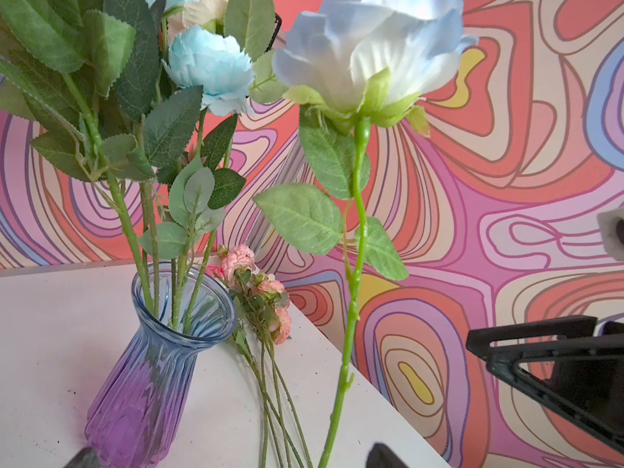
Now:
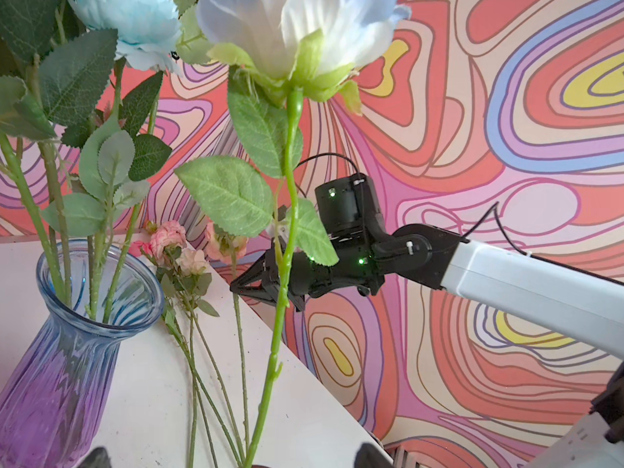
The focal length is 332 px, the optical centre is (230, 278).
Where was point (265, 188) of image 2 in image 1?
[335, 210]
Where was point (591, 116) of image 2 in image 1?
out of view
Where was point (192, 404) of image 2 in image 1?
[262, 423]
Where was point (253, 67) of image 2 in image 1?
[324, 104]
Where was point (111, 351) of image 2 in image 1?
[190, 361]
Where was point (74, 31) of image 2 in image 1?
[168, 91]
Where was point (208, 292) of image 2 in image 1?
[275, 314]
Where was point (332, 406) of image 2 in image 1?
[410, 436]
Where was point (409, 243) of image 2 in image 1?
moved
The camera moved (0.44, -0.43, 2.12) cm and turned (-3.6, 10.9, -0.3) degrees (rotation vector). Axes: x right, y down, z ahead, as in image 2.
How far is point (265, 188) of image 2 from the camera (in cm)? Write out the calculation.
Same point in image 1: (335, 210)
Lens distortion: small, but non-square pixels can throw off triangulation
Depth ≈ 17.4 cm
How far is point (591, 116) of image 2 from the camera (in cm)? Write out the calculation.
Same point in image 1: out of view, so can't triangulate
Depth ≈ 50.3 cm
